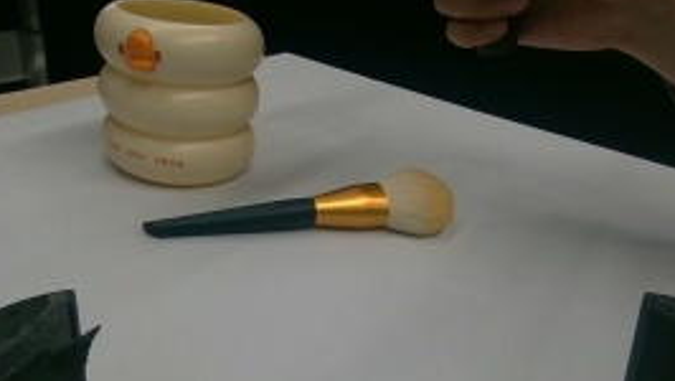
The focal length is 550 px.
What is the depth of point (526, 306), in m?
0.303
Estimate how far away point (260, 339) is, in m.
0.250
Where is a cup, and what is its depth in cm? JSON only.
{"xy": [178, 46], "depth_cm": 30.6}
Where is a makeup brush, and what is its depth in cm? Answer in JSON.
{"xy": [404, 204], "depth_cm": 33.6}
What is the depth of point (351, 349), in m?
0.252
